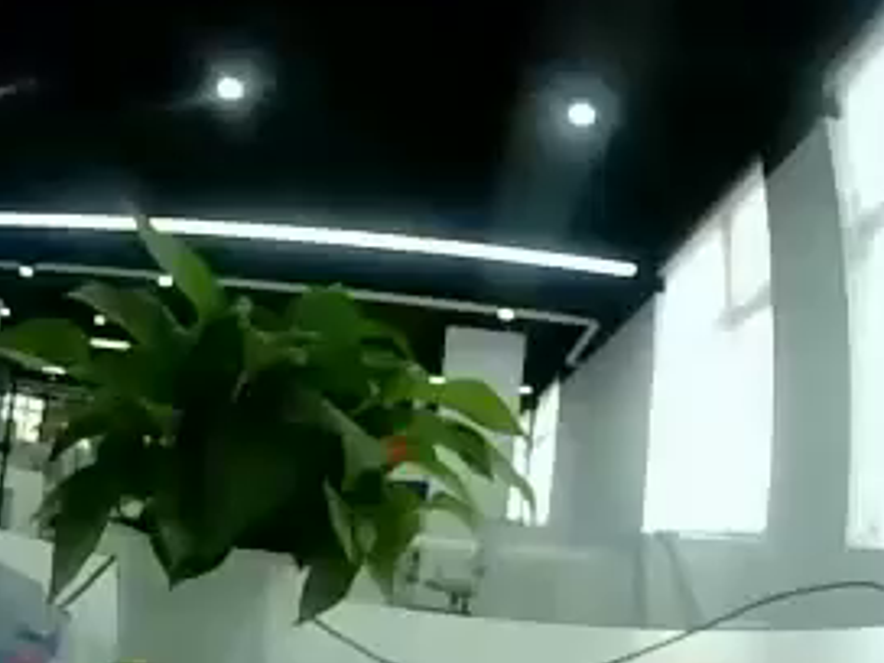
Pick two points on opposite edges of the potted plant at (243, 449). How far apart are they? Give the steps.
Actual size ~ 24.0 cm
Edge pixels: (111, 286), (353, 584)
Size in the image = sqrt((353 - 111)**2 + (584 - 286)**2) = 384 px
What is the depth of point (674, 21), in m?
2.37
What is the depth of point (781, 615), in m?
2.29
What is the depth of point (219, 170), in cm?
381.9
